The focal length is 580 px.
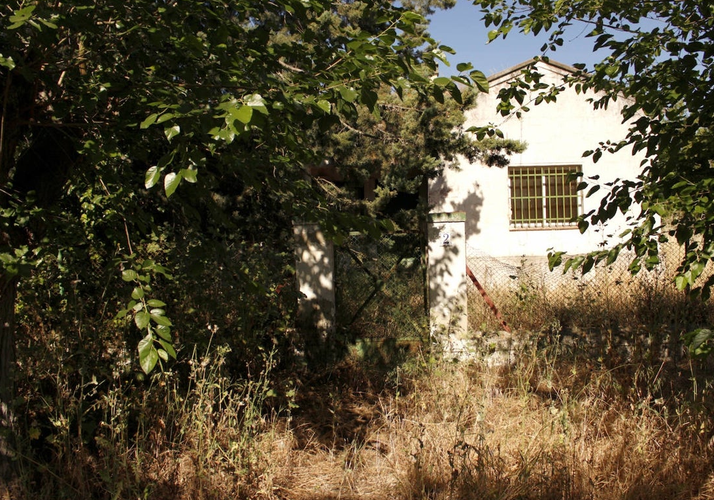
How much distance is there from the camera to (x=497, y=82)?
1067 centimetres

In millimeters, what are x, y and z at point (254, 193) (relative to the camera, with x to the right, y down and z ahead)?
(-1257, -696, 7189)

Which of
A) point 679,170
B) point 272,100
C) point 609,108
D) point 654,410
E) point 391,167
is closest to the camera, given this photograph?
point 272,100

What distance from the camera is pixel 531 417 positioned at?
161 inches

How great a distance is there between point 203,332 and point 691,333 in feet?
10.5

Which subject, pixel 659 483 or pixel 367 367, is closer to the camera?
pixel 659 483

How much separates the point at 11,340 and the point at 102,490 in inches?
40.6

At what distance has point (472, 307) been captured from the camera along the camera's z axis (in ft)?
22.4

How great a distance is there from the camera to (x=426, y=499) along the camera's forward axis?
3168mm

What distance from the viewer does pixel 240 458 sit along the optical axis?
11.5ft

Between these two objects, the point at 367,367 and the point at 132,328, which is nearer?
the point at 132,328

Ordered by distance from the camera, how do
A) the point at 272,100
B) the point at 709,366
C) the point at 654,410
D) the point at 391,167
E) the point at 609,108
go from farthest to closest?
the point at 609,108 → the point at 391,167 → the point at 709,366 → the point at 654,410 → the point at 272,100

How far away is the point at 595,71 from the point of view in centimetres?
383

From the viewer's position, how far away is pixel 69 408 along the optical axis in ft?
10.9

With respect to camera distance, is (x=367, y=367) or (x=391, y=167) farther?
(x=391, y=167)

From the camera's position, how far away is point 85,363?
3.71 meters

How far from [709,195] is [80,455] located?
3647mm

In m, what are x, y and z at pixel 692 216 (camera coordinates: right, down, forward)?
(1.67, -0.17, 2.86)

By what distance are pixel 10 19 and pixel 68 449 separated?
7.80ft

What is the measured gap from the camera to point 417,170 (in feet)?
24.6

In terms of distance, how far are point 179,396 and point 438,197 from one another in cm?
753

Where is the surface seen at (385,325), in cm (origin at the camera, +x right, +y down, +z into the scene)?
(29, 77, 590)

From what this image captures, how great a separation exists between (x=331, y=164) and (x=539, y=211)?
4.94 metres
